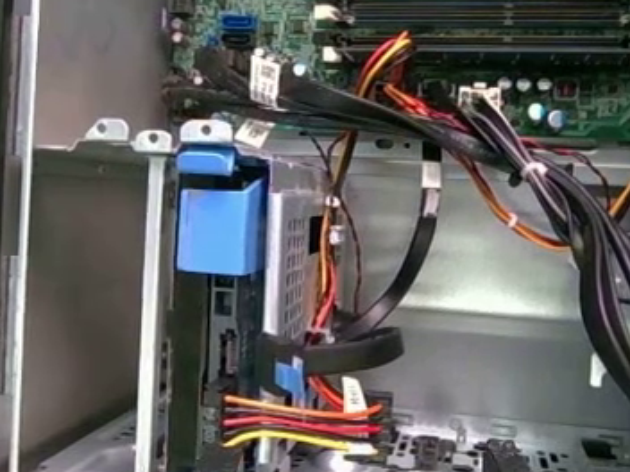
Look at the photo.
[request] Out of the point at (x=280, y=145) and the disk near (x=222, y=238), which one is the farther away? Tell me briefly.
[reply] The point at (x=280, y=145) sits farther back.
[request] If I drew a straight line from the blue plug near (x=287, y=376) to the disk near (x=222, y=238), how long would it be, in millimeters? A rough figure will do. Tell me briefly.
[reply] Just about 54 millimeters.
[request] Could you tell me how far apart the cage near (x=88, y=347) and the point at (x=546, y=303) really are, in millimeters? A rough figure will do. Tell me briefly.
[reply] It comes to 217 millimeters.
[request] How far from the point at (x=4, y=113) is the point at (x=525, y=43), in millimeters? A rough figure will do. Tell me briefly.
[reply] Just about 227 millimeters.
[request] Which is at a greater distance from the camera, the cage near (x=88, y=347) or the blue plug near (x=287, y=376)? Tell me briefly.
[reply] Probably the cage.
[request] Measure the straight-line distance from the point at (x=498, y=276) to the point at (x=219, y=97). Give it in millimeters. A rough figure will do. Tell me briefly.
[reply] About 164 millimeters apart.
